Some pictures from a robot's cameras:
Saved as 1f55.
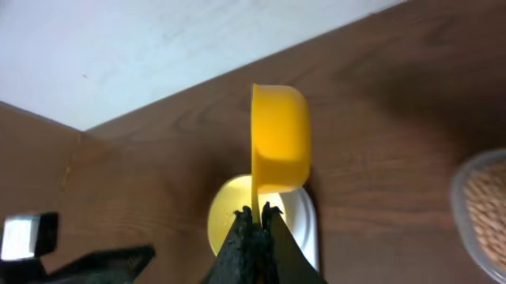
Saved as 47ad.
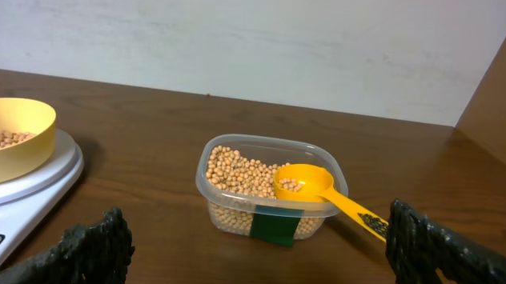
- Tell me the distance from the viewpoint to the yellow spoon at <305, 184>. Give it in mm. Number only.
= 308
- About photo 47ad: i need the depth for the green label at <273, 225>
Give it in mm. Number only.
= 265
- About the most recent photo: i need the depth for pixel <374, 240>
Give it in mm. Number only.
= 309
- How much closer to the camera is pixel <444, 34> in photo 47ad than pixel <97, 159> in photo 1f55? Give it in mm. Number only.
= 238
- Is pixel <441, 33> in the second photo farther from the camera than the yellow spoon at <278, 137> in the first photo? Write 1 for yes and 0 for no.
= 1
